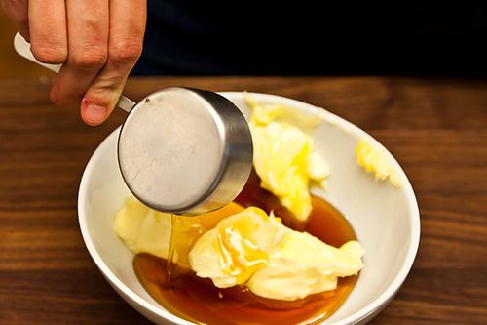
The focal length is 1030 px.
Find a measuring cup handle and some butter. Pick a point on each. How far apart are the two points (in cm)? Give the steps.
Measuring cup handle: at (56, 67), depth: about 51.6 cm
Butter: at (271, 258), depth: about 52.6 cm
Difference across the image: about 14.4 cm
Depth difference = 52.6 - 51.6 = 1.0 cm
Total distance = sqrt(difference across the image^2 + depth difference^2) = sqrt(14.4^2 + 1.0^2) = 14.4 cm
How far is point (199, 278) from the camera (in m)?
0.54
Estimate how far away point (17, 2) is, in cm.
48.5
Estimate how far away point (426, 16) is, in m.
0.69
